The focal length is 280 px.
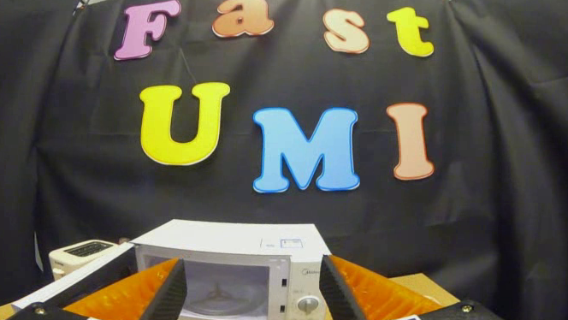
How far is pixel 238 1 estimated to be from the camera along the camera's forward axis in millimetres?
937

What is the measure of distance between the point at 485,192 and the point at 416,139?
38.9 centimetres

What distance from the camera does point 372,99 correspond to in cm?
91.8

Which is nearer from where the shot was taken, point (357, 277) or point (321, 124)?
point (357, 277)

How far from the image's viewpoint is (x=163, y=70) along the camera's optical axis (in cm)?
88.3

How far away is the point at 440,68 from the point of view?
0.94 meters

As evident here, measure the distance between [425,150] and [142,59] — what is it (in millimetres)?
1123

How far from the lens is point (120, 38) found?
34.86 inches

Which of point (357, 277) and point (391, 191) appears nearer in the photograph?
point (357, 277)

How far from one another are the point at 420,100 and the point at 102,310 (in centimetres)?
107.8

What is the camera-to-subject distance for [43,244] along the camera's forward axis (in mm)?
699

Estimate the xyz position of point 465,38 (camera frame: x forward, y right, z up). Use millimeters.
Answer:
(909, 829, 581)

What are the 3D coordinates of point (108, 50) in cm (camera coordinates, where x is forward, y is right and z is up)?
(87.0, -71.1, 51.0)

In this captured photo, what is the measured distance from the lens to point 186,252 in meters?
0.48

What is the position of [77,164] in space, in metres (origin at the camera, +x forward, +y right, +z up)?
(0.785, -0.738, -0.030)

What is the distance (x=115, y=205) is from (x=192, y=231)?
38.8 centimetres

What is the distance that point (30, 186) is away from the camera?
71.0 centimetres

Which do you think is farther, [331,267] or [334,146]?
[334,146]

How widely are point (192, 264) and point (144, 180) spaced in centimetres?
47.8

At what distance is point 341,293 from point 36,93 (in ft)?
4.13

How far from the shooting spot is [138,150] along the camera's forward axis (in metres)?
0.84
